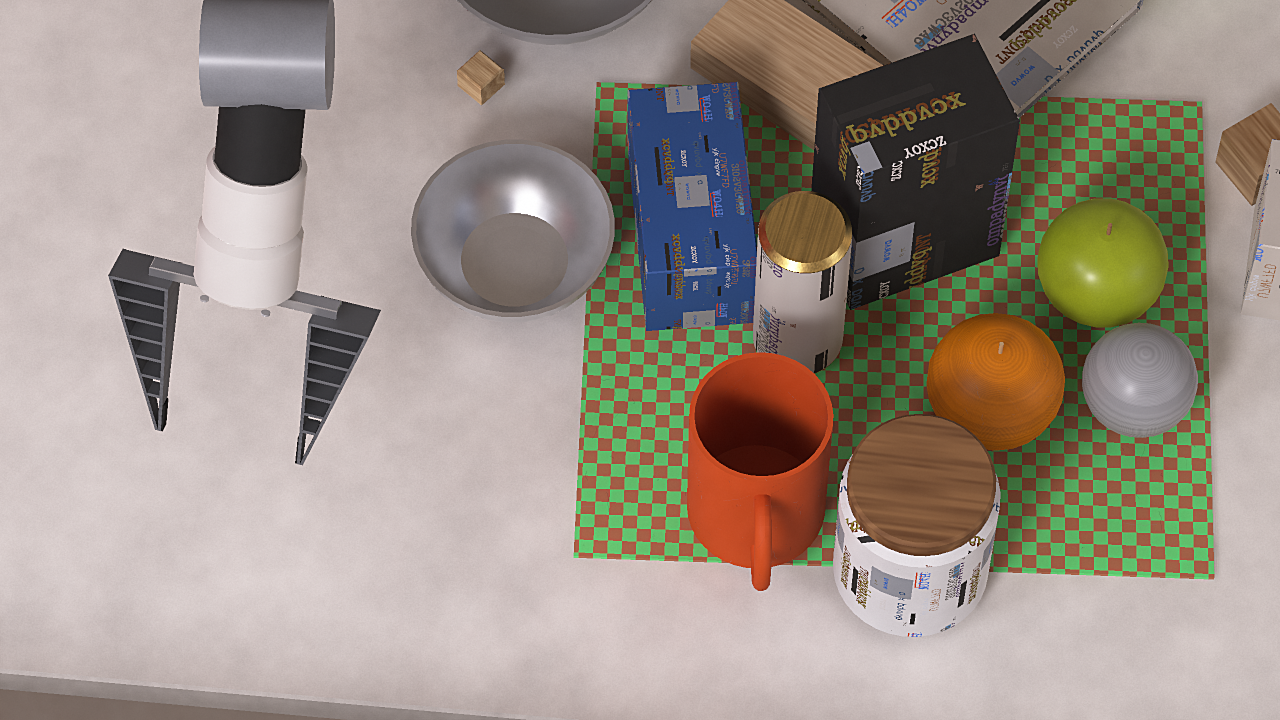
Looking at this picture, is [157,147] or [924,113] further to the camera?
[157,147]

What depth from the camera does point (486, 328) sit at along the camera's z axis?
2.609 meters

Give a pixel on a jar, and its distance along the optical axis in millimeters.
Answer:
[916, 525], 2414 millimeters

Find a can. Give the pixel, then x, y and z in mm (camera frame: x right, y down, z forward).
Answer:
(802, 278), at (91, -46, 2481)

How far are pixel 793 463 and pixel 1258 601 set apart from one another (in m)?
0.278

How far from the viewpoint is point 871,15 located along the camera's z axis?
2691 mm

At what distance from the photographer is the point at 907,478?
242.8 centimetres

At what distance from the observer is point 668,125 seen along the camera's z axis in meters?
2.587

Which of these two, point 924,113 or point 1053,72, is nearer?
point 924,113

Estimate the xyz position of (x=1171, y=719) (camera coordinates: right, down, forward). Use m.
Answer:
(0.300, 0.203, 2.493)

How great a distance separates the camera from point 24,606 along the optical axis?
2.525m

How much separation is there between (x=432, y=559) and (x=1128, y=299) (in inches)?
16.93

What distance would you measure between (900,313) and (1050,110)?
0.554ft

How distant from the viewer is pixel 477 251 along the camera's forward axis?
2.625 meters

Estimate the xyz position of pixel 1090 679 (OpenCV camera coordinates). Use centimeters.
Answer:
(25.6, 18.1, 250.5)

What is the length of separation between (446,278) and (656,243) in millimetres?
136

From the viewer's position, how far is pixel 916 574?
2433mm

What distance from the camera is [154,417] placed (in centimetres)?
243.7
